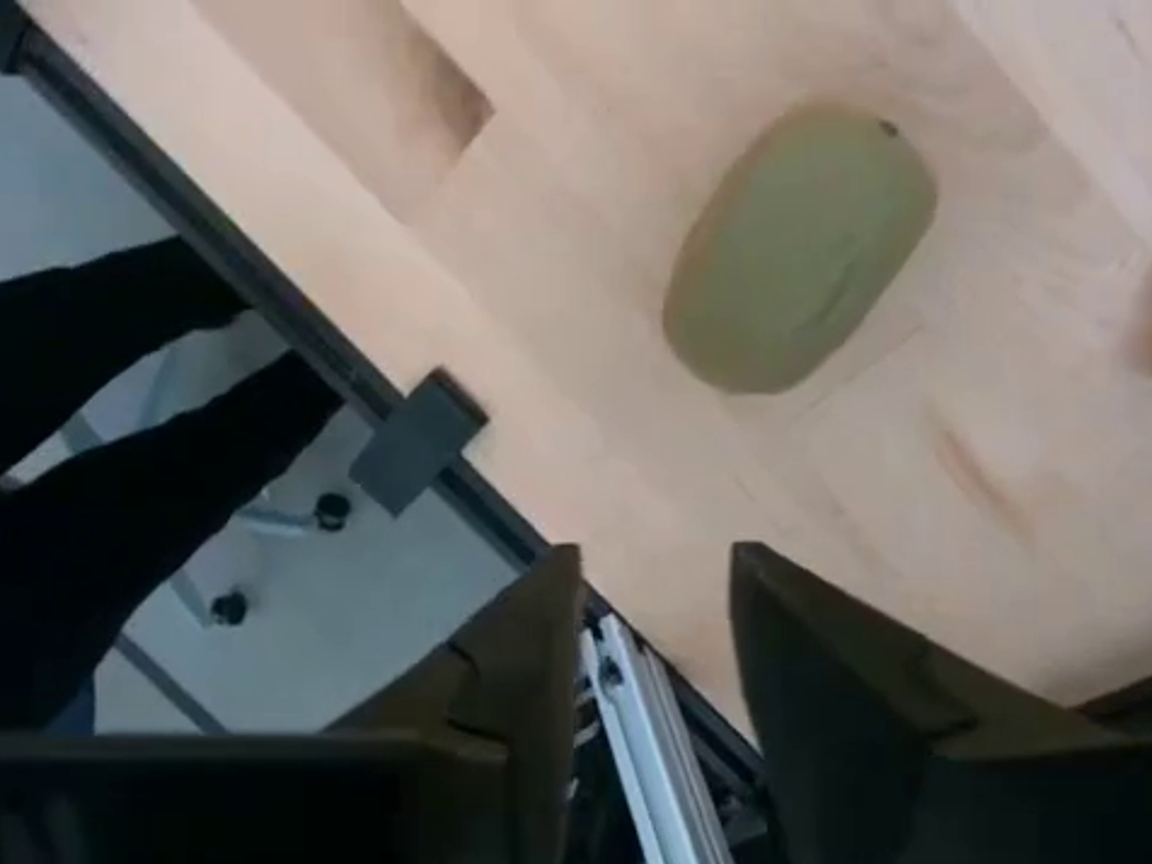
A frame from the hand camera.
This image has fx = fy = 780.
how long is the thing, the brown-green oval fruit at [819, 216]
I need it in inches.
Approximately 2.7 inches.

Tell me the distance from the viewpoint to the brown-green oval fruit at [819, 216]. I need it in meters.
Its depth is about 0.163 meters.

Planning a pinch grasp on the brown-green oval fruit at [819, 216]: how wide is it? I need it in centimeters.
Something like 4.3 centimeters.

